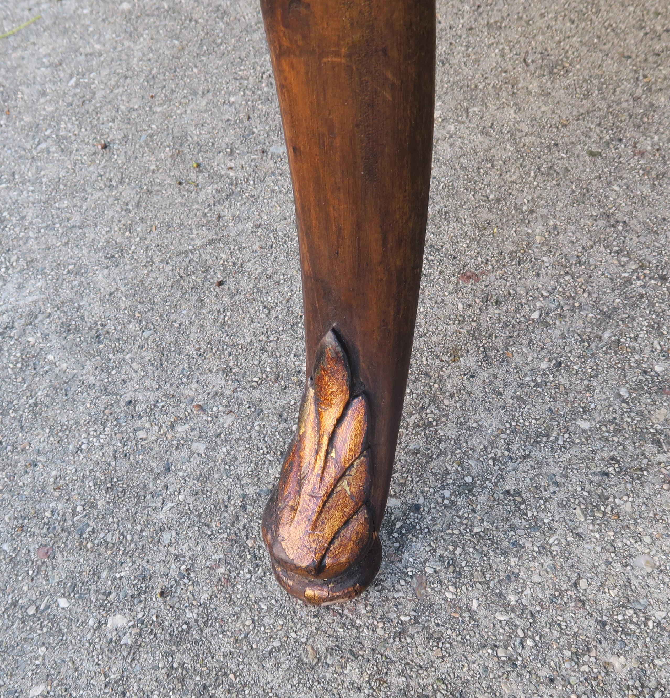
1. I'm curious how long the carved acanthus foot at (325, 492) is. (in centimeters)
11.2 cm
